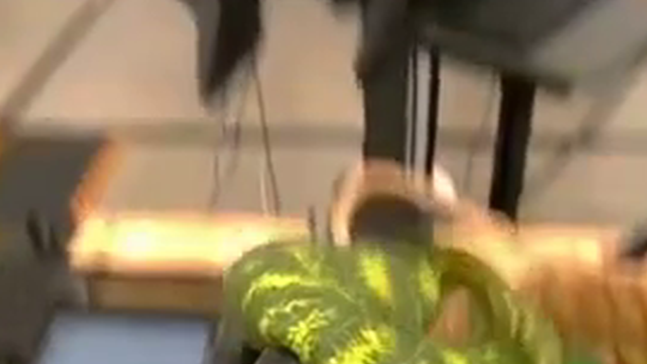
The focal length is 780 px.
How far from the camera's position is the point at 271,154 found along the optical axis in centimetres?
266.7

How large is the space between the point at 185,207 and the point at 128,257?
153.2cm

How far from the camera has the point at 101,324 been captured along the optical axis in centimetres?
84.4

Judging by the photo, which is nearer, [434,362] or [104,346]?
[434,362]

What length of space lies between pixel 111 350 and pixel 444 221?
377 mm

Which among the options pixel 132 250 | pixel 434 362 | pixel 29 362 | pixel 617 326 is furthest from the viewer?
pixel 132 250

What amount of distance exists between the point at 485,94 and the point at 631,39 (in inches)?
66.44

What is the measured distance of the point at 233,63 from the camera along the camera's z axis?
15.31 inches

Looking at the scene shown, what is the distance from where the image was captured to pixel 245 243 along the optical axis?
36.77 inches

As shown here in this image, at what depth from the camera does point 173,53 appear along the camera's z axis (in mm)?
3333

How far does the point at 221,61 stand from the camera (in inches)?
15.07

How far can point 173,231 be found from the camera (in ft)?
3.155

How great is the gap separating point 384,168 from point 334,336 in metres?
0.659

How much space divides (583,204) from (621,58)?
4.057 feet

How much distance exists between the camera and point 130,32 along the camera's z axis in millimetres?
3544

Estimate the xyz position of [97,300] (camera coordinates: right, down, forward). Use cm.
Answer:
(-25.8, 13.5, 85.6)

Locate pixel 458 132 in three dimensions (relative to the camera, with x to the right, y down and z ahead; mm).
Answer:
(442, -157, 2661)

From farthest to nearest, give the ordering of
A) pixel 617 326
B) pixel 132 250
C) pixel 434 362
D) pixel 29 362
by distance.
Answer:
pixel 132 250 > pixel 29 362 > pixel 617 326 > pixel 434 362

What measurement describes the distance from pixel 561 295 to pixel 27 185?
231.2cm

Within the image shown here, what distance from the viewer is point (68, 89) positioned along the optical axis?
3.120 meters

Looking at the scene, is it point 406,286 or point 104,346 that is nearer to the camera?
point 406,286

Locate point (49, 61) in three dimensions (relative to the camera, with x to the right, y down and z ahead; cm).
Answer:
(-119.8, -52.5, 333.3)
